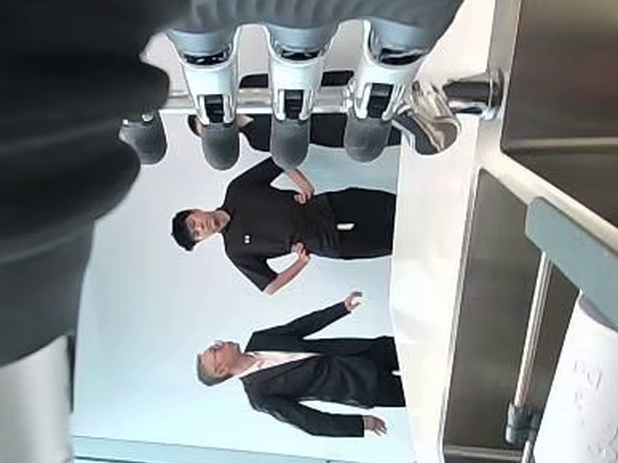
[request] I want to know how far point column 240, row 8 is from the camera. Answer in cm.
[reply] about 9.0 centimetres
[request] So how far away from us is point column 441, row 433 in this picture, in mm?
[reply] about 633 millimetres
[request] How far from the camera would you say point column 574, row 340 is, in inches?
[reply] about 12.3 inches
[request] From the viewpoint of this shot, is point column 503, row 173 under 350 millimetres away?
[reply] no
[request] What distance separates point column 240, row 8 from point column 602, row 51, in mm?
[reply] about 422 millimetres
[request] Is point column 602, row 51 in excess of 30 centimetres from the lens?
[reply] yes
